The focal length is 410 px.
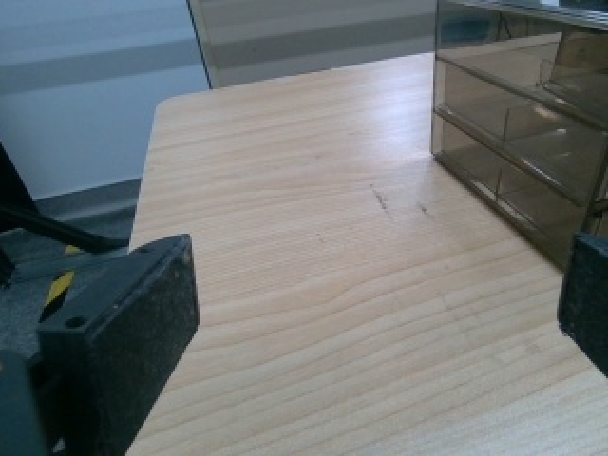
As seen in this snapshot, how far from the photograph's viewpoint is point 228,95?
0.434m

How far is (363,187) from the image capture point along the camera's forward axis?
0.263 metres

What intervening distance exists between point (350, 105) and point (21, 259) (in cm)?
121.1

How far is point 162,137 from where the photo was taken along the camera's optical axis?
365 millimetres

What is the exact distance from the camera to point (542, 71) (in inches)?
6.51

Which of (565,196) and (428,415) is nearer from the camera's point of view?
(428,415)

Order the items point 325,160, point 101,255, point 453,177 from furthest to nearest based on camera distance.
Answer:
point 101,255
point 325,160
point 453,177

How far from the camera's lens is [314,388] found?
0.506 feet

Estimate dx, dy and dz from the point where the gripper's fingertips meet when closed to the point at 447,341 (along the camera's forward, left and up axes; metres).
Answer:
(0.050, -0.040, -0.038)

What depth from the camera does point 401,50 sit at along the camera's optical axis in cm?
137.2

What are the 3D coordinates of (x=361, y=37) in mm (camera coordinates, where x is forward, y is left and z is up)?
(1325, -189, 620)

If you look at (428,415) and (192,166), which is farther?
(192,166)

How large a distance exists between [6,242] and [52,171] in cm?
24.8

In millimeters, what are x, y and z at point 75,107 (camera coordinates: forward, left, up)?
(1246, 666, 352)

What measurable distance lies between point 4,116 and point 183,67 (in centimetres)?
51.6

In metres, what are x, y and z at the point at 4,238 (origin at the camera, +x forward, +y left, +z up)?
(1.316, 0.910, -0.032)

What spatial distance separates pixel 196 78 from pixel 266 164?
3.610ft

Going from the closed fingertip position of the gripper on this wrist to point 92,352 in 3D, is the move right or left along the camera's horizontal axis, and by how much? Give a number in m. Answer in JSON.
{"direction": "left", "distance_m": 0.048}

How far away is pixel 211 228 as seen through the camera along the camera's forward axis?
0.247m

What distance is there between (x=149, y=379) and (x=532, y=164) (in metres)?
0.182

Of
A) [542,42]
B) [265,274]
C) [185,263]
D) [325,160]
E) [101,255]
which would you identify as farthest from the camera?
[101,255]

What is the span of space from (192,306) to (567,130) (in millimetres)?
159

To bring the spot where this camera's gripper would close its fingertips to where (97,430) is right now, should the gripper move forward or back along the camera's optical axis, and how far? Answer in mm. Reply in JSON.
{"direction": "back", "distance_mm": 50}

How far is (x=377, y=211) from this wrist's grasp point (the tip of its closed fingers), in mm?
131

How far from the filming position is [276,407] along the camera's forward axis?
151mm

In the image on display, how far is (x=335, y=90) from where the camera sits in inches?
16.33

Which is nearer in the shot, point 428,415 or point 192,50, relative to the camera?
point 428,415
